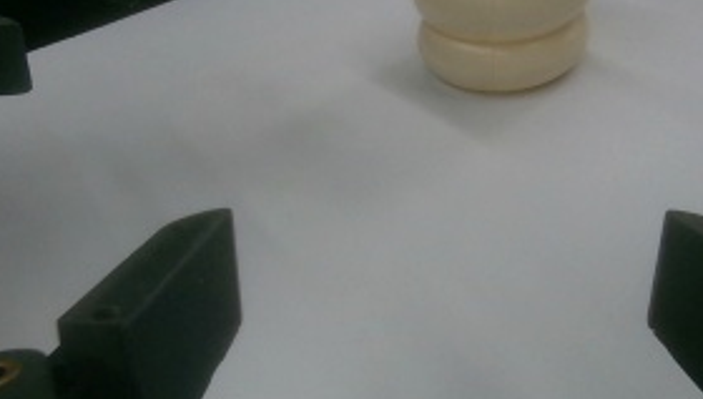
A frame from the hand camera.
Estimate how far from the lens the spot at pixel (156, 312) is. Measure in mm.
about 74 millimeters
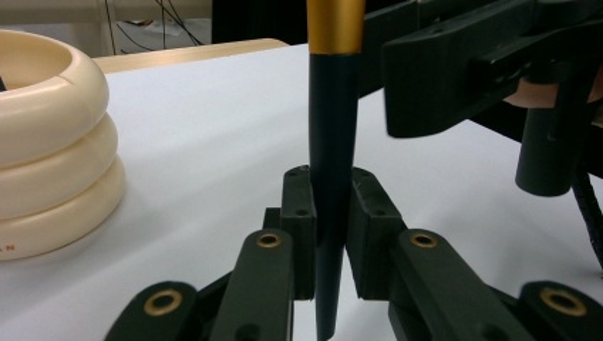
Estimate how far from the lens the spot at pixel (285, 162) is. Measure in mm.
about 298 millimeters
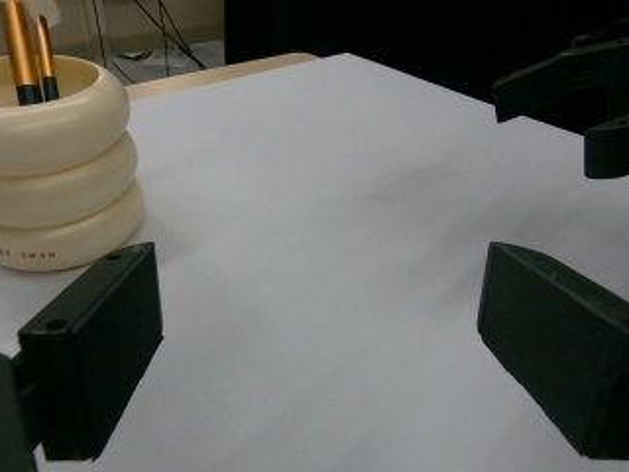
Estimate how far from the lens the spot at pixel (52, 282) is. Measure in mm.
about 237 millimeters
